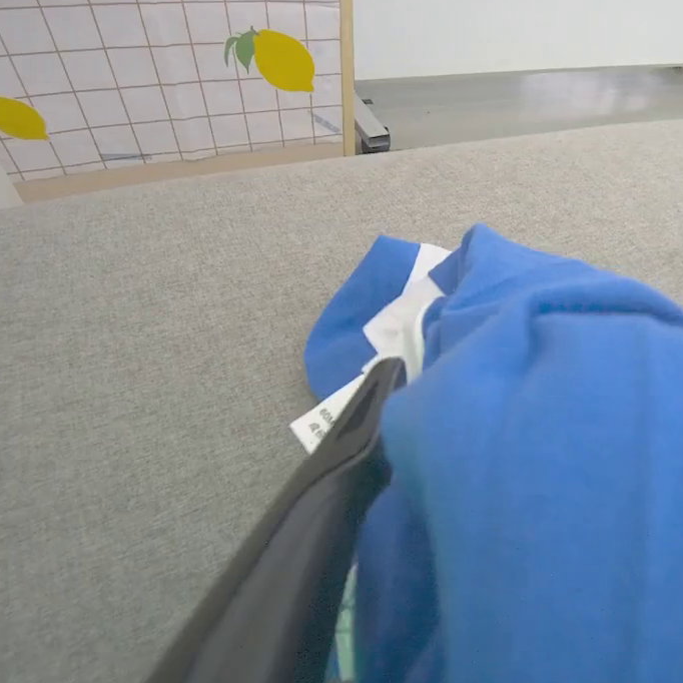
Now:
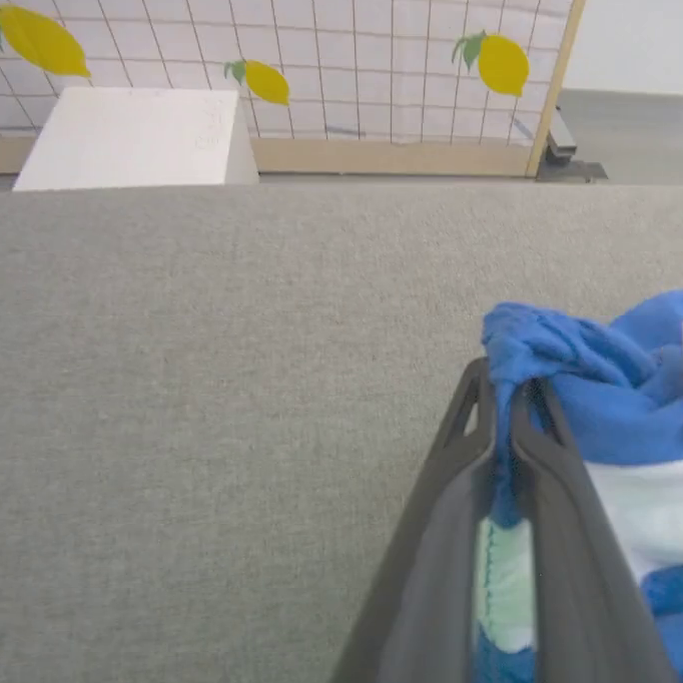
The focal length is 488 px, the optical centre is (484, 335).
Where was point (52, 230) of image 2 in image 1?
out of view
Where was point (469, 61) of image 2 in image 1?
[245, 61]
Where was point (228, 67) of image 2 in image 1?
out of view
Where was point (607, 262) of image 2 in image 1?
[355, 223]
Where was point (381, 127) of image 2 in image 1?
[166, 146]
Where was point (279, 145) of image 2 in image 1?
[51, 185]
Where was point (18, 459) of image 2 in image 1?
out of view
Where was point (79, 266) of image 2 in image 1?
out of view
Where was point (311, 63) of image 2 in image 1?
[64, 88]
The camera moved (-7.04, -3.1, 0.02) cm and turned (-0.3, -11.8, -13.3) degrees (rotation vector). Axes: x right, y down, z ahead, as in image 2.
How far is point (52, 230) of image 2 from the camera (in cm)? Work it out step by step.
Match in image 1: out of view, so can't triangulate
Depth by eye ≈ 23.4 cm
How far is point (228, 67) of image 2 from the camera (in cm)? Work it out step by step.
Match in image 1: out of view, so can't triangulate
Depth by eye ≈ 64.3 cm
